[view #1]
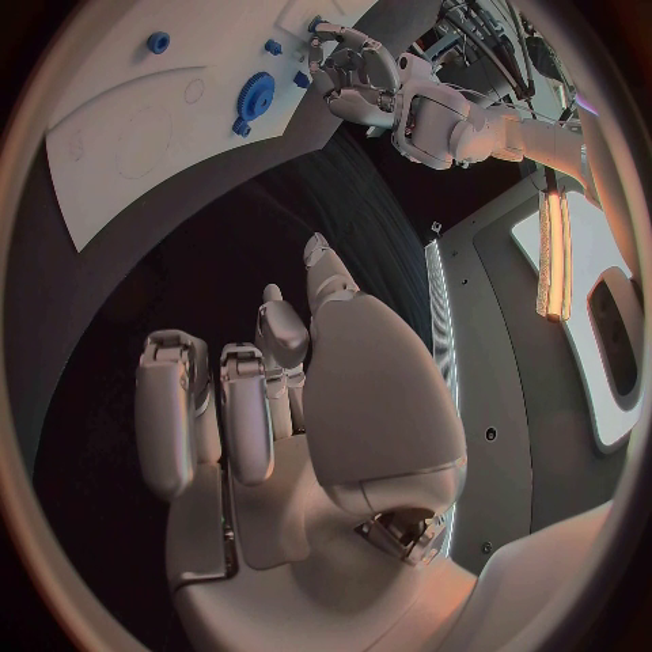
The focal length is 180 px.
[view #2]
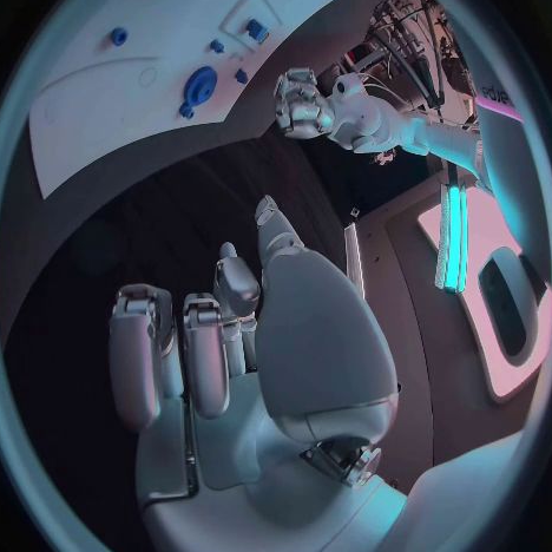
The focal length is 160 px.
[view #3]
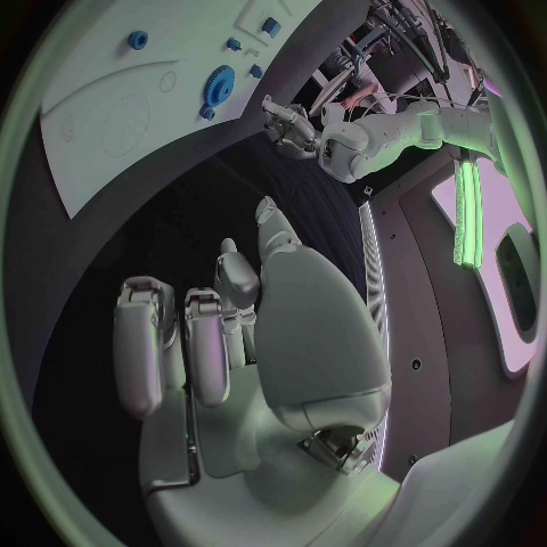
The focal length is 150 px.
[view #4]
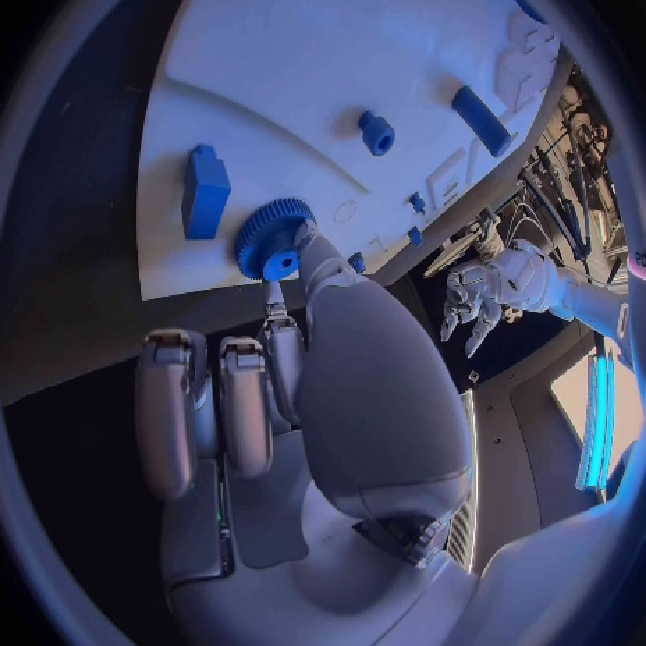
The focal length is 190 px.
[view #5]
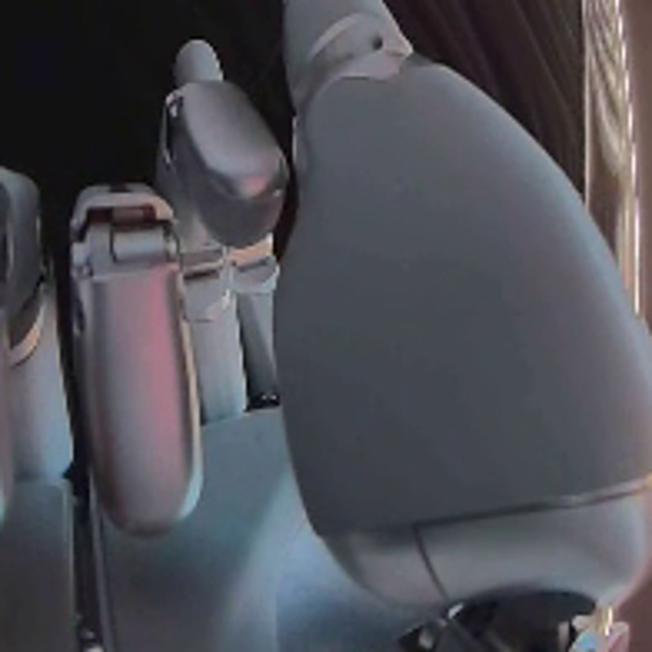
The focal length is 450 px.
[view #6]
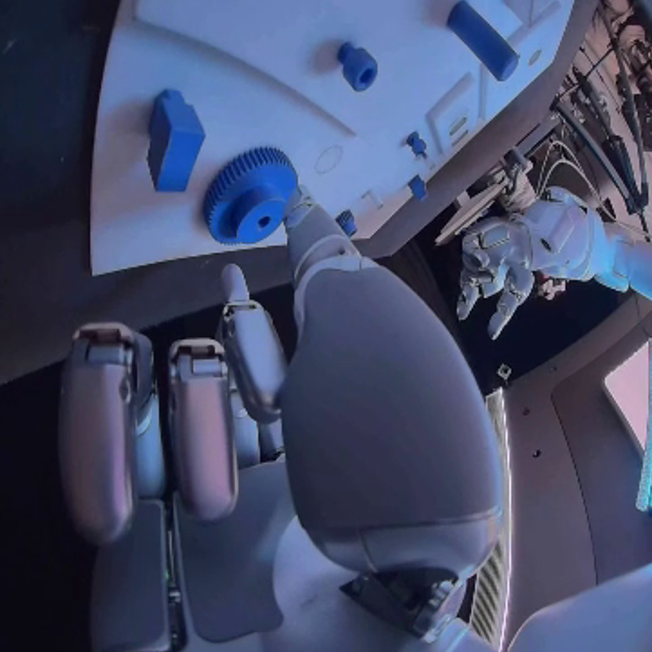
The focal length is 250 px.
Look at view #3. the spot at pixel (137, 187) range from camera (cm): 19
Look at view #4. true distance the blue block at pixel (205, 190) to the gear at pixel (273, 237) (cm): 6
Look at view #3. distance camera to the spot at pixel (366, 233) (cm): 220
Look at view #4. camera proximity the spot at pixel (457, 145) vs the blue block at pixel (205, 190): blue block at pixel (205, 190)
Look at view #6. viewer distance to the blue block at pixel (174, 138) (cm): 6
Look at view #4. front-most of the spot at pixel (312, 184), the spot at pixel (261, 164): spot at pixel (261, 164)
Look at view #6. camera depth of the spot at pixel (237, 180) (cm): 11
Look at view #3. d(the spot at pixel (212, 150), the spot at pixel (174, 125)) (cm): 20
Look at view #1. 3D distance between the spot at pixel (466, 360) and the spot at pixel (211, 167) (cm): 199
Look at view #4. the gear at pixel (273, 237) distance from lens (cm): 11
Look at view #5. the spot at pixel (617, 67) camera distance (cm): 178
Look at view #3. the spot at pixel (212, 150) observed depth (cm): 35
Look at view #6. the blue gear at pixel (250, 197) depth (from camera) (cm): 12
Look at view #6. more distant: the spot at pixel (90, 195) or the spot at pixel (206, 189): spot at pixel (206, 189)
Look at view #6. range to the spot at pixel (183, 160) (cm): 6
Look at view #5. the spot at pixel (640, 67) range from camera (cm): 169
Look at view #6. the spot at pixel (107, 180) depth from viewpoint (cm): 7
